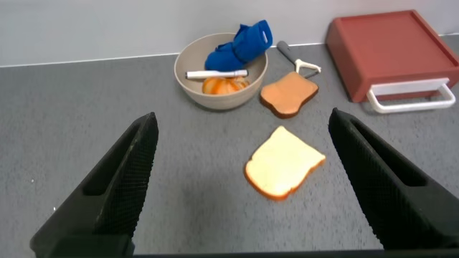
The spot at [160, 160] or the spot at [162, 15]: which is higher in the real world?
the spot at [162, 15]
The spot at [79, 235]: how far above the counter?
about 36.2 cm
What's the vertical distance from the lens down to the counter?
about 42.3 cm
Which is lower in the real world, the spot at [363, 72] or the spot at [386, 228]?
the spot at [363, 72]
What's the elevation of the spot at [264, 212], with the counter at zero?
about 0.0 cm
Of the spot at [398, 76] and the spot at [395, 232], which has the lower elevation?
the spot at [398, 76]
